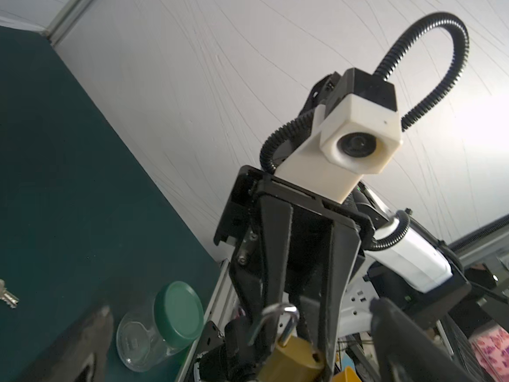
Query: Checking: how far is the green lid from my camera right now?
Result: 42.2 centimetres
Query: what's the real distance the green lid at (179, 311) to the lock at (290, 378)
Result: 40.8 centimetres
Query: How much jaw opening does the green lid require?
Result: 7.8 centimetres
